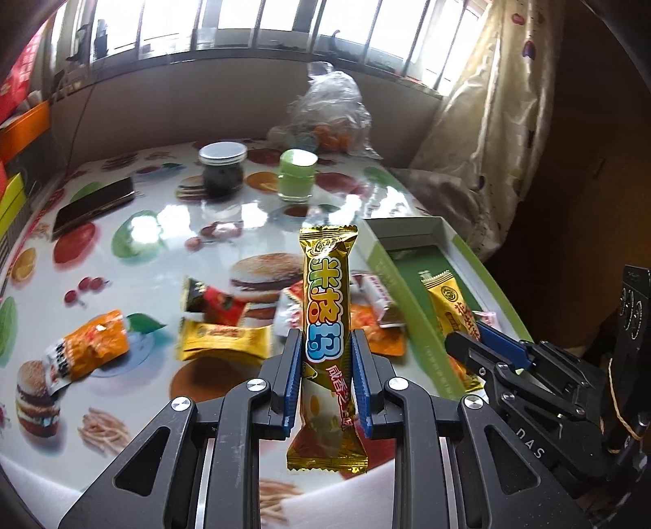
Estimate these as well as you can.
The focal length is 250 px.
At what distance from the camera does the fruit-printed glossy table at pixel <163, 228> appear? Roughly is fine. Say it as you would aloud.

two hundred sixty-seven millimetres

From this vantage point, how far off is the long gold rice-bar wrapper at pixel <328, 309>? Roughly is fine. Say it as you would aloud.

one hundred sixteen millimetres

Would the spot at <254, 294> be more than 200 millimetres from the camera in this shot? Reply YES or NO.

YES

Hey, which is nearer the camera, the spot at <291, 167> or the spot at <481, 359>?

the spot at <481, 359>

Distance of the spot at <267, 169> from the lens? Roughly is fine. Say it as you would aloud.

four hundred ten millimetres

